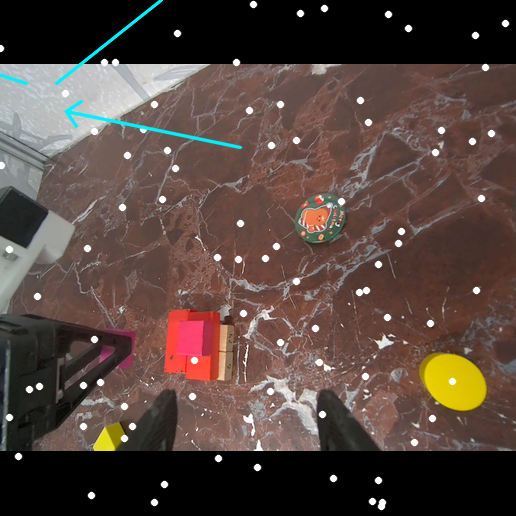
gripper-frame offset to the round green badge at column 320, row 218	right by 3.1 inches, up by 0.3 inches and forward by 6.9 inches
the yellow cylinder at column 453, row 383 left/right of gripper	right
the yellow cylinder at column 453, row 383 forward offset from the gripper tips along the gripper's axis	1.7 inches
